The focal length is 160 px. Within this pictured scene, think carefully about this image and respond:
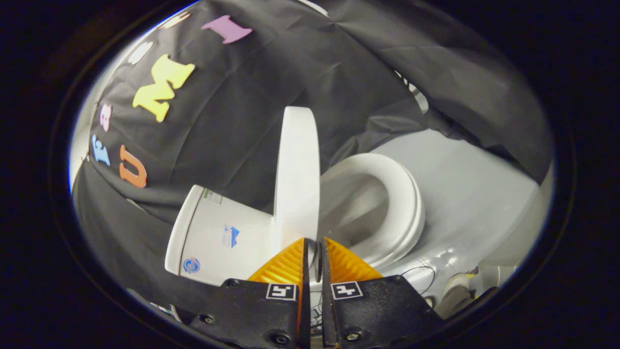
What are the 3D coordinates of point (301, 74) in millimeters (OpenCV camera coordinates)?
(-50, -599, 703)

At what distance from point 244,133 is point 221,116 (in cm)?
18.1

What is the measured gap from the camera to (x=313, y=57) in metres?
0.61

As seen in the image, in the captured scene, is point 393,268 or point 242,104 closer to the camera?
point 393,268

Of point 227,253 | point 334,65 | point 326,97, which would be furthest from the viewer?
point 326,97

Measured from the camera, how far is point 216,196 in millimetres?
506

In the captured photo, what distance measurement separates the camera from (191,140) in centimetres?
73.8

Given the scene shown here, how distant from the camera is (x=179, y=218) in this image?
0.34 m

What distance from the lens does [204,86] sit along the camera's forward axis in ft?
1.88

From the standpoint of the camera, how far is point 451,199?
0.49 metres

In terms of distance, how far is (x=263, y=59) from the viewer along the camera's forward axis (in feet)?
1.93

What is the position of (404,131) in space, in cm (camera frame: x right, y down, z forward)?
(60.0, -31.7, 88.0)

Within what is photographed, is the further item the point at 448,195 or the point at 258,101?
the point at 258,101

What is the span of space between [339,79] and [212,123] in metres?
0.74

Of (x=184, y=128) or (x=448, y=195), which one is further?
(x=184, y=128)

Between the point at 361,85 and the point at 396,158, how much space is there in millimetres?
524

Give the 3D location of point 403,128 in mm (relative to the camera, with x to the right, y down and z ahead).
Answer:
(591, -336, 867)

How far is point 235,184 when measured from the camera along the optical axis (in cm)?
104.8

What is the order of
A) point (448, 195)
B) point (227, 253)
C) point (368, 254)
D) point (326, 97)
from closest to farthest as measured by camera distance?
point (368, 254), point (227, 253), point (448, 195), point (326, 97)

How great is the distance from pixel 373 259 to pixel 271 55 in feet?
3.23

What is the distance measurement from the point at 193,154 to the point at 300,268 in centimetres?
101.3

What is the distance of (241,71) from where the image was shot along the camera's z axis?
60.1 cm

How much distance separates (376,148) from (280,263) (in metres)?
1.10
